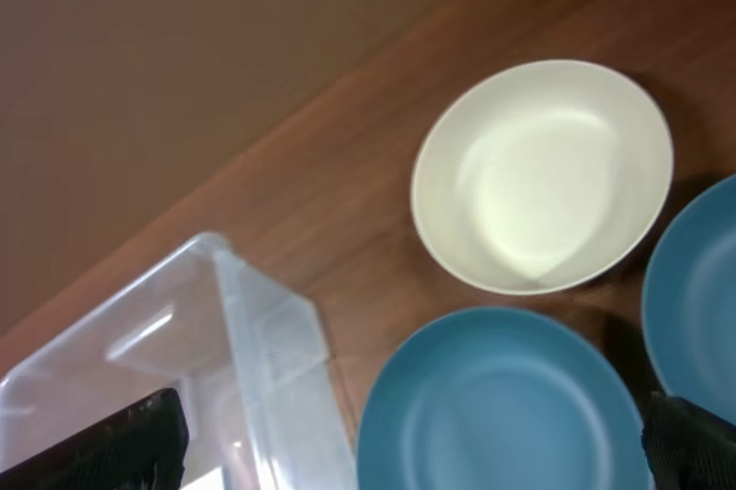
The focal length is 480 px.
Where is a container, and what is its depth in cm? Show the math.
Pixel: (205, 330)
Edge pixels: (12, 369), (326, 369)
Size in the image = 326 - 12 = 314 px
Actual size: about 27.3 cm
Depth = focal length * actual size / size in the image = 480 * 27.3 / 314 = 41.7 cm
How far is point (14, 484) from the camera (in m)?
0.058
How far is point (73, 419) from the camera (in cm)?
44.9
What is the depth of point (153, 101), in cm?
53.5
